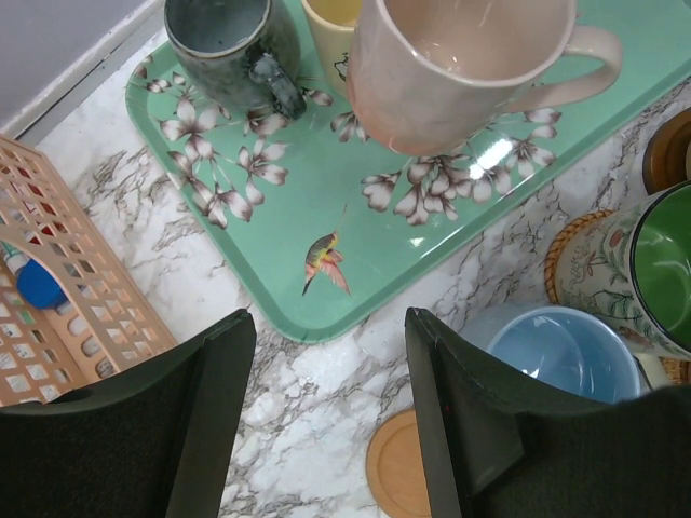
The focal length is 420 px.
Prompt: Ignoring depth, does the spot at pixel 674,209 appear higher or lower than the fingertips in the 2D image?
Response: higher

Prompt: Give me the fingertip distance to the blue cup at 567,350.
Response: 24.6 cm

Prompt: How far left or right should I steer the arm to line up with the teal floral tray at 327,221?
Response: left by 1.0 cm

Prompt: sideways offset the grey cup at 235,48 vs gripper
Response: left by 7.0 cm

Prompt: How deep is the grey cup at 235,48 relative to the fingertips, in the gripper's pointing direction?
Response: 22.2 cm

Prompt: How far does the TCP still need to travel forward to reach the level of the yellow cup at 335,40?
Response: 22.3 cm

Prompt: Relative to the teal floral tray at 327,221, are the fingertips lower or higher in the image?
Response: lower

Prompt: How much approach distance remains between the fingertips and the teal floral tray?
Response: 17.8 cm

